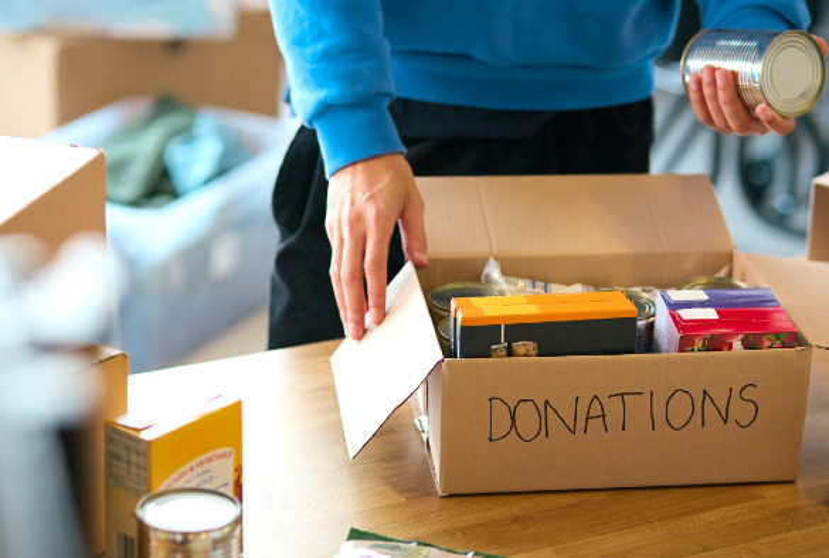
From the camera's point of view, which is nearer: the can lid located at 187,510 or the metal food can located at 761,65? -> can lid
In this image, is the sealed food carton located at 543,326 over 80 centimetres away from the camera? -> Yes
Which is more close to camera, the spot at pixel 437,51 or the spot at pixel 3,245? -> spot at pixel 3,245
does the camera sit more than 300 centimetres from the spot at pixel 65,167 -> No
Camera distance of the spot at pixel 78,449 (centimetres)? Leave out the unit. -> 114.5
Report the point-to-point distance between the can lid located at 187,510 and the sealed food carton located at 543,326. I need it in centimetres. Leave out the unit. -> 35.2
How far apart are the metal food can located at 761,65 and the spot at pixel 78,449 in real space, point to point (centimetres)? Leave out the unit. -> 68.7
